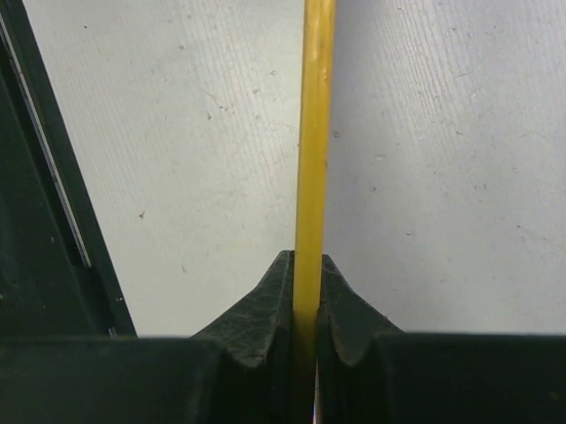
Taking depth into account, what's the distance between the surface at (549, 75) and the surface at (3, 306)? roughly 44 cm
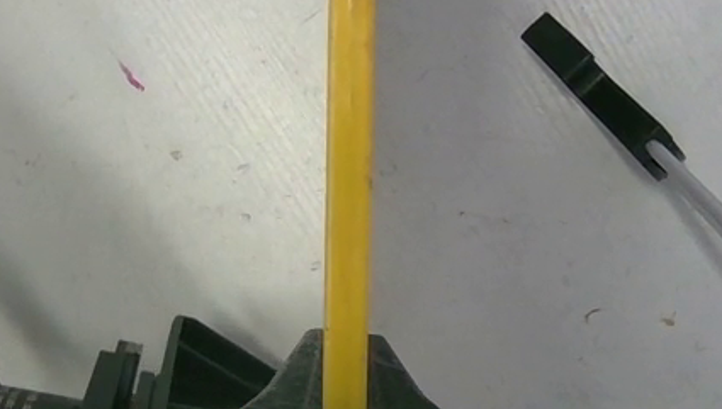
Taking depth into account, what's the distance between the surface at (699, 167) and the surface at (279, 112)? roughly 17 cm
